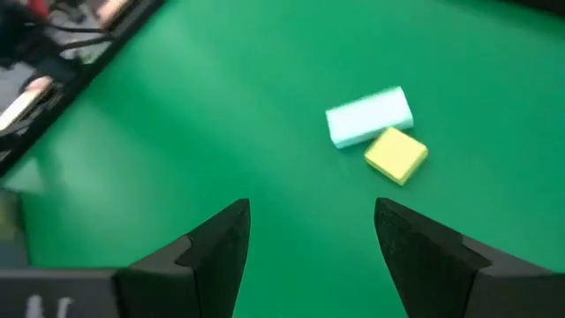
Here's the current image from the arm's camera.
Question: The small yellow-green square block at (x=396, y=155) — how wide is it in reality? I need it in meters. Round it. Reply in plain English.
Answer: The small yellow-green square block at (x=396, y=155) is roughly 0.04 m across.

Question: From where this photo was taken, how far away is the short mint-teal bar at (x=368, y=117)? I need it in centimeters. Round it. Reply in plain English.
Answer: Relative to the camera, the short mint-teal bar at (x=368, y=117) sits at a depth of 22 cm.

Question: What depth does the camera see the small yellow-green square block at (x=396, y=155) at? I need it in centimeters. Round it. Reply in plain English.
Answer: In this image, the depth of the small yellow-green square block at (x=396, y=155) is roughly 20 cm.

